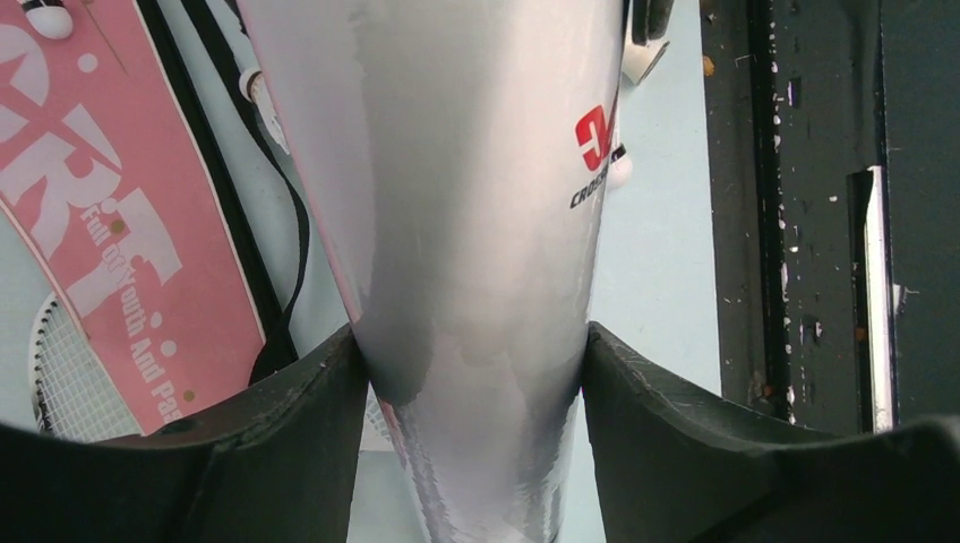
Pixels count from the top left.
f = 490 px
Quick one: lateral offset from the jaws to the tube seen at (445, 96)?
left: 0.4 cm

